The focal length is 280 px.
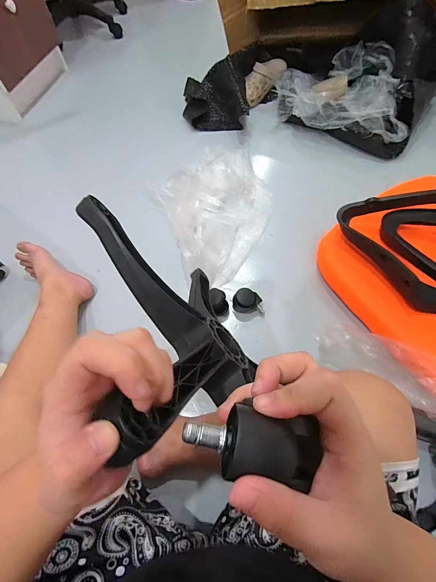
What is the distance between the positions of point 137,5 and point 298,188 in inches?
59.22

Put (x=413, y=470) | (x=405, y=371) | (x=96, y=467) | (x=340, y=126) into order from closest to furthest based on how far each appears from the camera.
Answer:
(x=96, y=467)
(x=413, y=470)
(x=405, y=371)
(x=340, y=126)

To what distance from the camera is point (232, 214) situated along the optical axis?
0.783m

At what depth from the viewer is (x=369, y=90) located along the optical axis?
0.853 meters

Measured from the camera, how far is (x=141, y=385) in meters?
0.139

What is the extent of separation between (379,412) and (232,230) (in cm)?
53.0

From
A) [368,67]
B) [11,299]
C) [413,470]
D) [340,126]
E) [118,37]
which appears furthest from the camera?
[118,37]

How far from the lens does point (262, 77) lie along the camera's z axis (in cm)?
101.0

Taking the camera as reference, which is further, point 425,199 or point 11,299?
point 11,299

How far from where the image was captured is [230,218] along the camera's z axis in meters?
0.777

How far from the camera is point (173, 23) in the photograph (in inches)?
57.43

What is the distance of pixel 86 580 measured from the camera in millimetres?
322

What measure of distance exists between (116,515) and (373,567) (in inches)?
14.60

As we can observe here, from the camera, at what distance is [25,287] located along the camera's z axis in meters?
0.751

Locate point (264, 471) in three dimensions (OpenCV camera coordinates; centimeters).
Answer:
(2.1, 8.2, 12.9)

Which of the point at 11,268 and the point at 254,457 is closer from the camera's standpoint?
the point at 254,457

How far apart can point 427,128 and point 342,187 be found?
0.346 m

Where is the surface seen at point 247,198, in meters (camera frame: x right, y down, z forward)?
(0.084, -0.263, 0.810)

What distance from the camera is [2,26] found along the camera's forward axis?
0.905m

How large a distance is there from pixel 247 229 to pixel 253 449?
67.9 centimetres

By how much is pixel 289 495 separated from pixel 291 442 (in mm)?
21

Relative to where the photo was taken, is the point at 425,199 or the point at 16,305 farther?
the point at 16,305

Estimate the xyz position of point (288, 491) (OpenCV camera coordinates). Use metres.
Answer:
(0.032, 0.091, 0.128)
